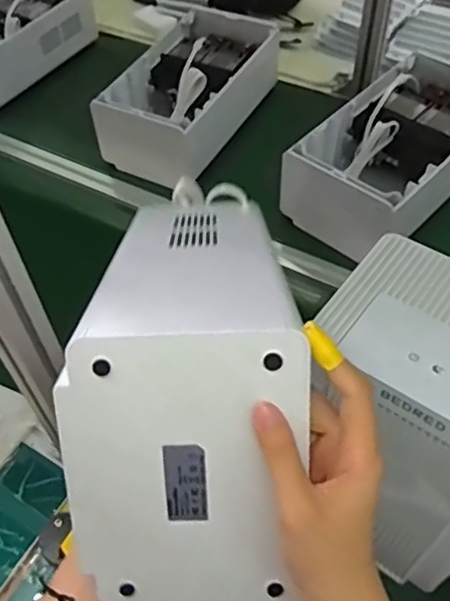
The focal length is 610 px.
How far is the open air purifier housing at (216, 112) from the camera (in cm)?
114.2
